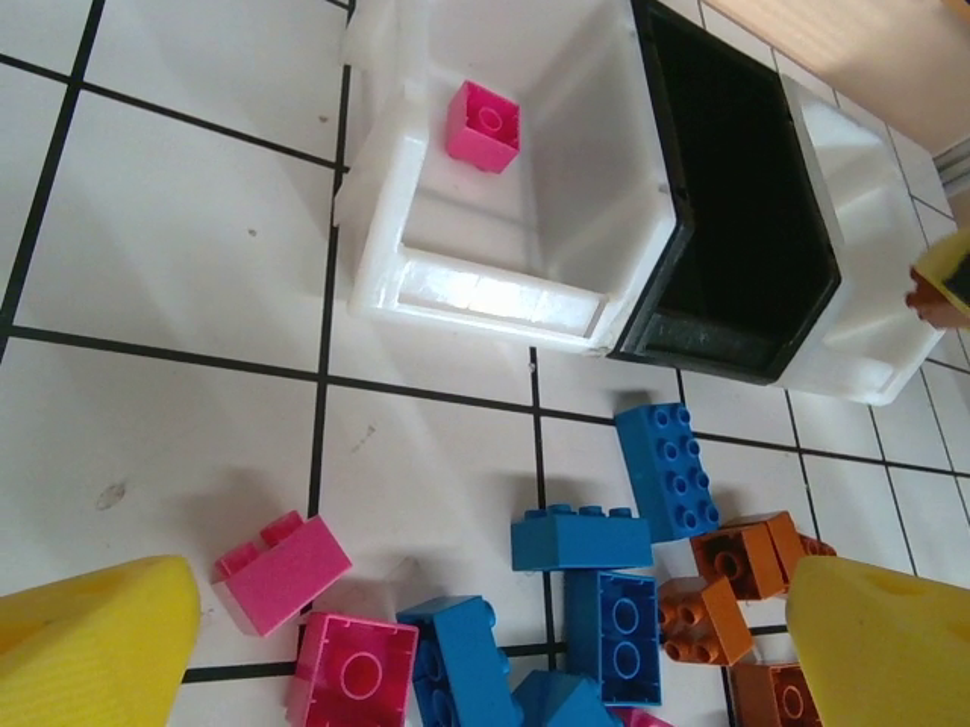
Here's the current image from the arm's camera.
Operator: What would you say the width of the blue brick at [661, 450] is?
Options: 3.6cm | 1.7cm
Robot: 3.6cm
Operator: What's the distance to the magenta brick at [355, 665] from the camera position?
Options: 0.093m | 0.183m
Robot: 0.183m
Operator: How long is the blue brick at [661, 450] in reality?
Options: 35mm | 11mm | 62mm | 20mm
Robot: 62mm
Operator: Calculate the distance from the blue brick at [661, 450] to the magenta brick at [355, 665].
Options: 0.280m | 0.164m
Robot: 0.164m
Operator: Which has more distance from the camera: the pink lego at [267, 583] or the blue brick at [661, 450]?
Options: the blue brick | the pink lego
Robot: the blue brick
